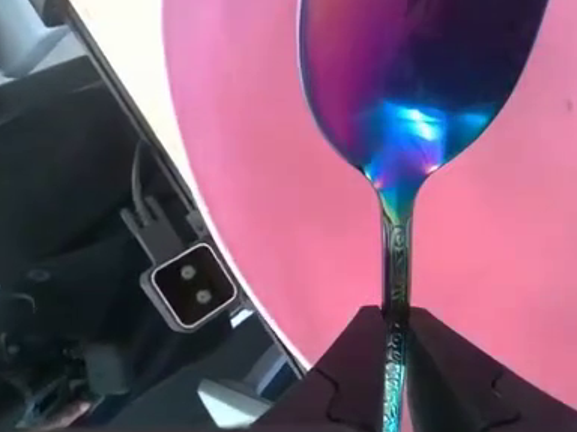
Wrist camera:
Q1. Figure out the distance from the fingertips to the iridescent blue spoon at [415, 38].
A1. ~6.0 cm

